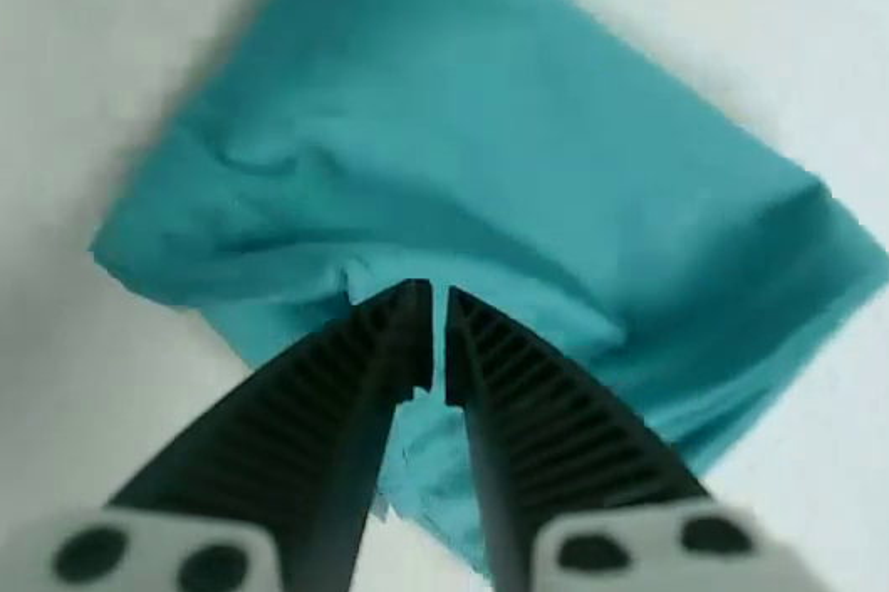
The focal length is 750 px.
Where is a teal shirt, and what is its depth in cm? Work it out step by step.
Location: (473, 166)
Edges: (230, 48), (739, 436)
Size in the image = √((739 − 230)² + (436 − 48)²) = 640 px
True size ≈ 17.8 cm
Depth = focal length × true size ÷ size in the image = 750 × 17.8 ÷ 640 = 20.9 cm
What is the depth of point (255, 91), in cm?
20.5
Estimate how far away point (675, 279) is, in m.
0.22
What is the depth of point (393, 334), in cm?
11.8
